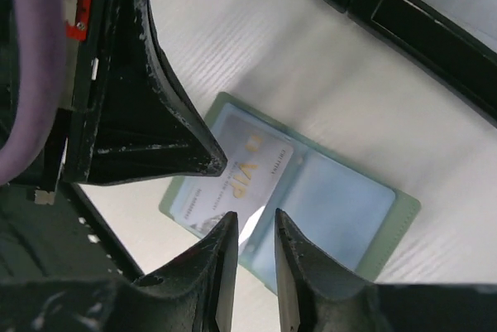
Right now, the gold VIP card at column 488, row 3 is 18.5 cm from the gripper tips.
